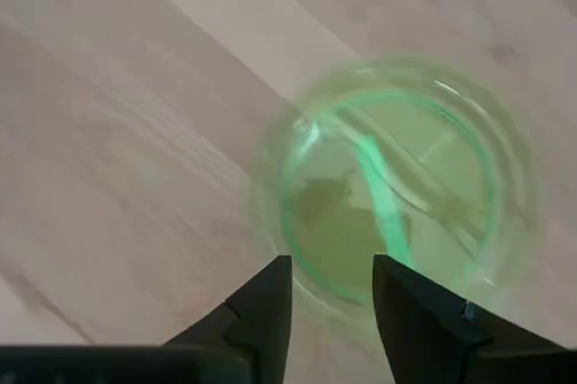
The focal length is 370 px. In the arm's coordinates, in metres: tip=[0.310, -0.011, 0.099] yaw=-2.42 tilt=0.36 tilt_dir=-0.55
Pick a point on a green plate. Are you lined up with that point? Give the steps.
Green plate: at (397, 185)
Where the gripper would land: (333, 235)
Offset right in the image ≈ 0.035 m
Offset up in the image ≈ 0.028 m
Image right, in the arm's axes = (cos(yaw), sin(yaw)) = (cos(-2.42), sin(-2.42)) = (-0.751, -0.661)
Image up, in the arm's axes = (-sin(yaw), cos(yaw)) = (0.661, -0.751)
Move = offset right × image right + offset up × image up = 0.035 × (-0.751, -0.661) + 0.028 × (0.661, -0.751) = (-0.008, -0.044) m
Goal = tip + move = (0.310, -0.011) + (-0.008, -0.044) = (0.302, -0.055) m
Distance to move = √((-0.008)² + (-0.044)²) = 0.045 m
Lined up (within 0.02 m)? 0.045 ≥ 0.02, so no
